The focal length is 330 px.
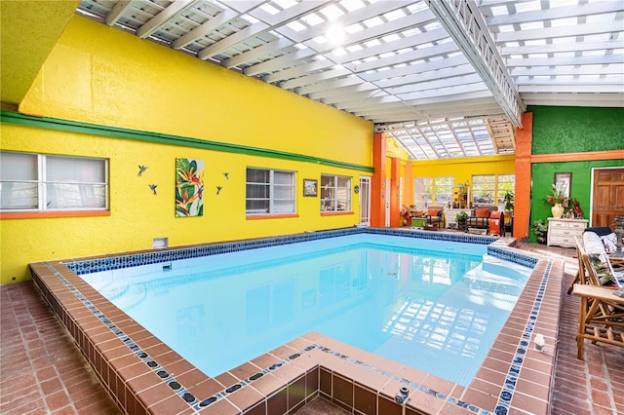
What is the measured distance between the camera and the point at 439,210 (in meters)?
13.3

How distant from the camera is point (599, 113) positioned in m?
8.66

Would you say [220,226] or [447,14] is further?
[220,226]

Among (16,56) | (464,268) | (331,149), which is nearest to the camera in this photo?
(16,56)

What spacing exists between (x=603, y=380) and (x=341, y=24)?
5338mm

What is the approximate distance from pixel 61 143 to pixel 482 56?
6.96 metres

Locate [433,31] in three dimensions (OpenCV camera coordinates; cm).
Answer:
(211, -306, 568)

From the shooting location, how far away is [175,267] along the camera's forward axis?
20.2 feet

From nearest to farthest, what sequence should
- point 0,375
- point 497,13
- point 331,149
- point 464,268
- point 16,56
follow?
1. point 0,375
2. point 16,56
3. point 497,13
4. point 464,268
5. point 331,149

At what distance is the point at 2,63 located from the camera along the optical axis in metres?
3.24

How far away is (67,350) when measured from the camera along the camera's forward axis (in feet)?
9.09

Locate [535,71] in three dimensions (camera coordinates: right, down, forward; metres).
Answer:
(4.93, -3.00, 7.20)

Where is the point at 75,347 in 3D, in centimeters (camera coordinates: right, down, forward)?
(-205, 121, 283)

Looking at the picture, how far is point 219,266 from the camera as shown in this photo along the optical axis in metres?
6.47

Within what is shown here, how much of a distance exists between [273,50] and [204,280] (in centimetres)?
452

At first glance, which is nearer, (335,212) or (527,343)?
(527,343)

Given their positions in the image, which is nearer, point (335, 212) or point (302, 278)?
point (302, 278)

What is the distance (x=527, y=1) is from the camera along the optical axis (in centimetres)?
454

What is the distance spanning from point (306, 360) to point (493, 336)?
8.14ft

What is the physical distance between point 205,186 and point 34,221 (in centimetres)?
300

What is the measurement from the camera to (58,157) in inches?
214

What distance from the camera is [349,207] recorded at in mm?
11773

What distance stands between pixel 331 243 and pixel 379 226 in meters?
3.70
